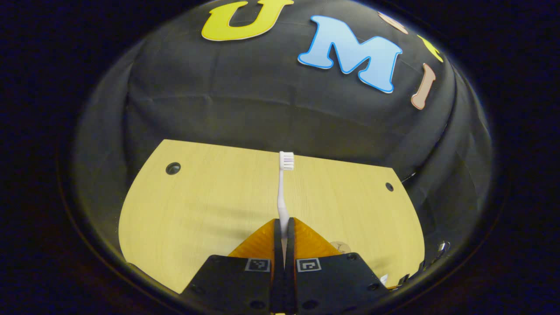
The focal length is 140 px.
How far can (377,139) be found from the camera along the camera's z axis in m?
0.52

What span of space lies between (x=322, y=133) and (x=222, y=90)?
40.5 centimetres

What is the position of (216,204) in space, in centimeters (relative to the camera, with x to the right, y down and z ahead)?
(-17.1, 13.3, 32.9)

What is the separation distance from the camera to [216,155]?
469 mm

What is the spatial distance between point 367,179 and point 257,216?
493mm

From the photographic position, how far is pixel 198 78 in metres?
0.35

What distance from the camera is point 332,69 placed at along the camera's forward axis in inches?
13.45

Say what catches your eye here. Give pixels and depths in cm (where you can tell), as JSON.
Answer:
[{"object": "desk", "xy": [197, 197], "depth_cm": 32.9}, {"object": "booth wall", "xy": [262, 109], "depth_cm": 44.6}, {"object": "toothbrush", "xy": [281, 197]}]

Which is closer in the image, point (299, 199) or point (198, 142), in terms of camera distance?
point (299, 199)

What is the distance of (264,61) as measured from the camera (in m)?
0.33

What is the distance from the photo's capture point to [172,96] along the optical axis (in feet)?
1.24

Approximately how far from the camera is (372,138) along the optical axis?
52.2cm

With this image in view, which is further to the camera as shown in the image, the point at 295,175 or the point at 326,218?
the point at 295,175

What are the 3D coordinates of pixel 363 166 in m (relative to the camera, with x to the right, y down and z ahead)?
(0.410, 0.036, 0.601)

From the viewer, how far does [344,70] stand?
0.34 m

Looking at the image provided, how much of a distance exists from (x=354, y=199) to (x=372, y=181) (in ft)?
0.65

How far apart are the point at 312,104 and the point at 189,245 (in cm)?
58.8

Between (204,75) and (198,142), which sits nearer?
(204,75)
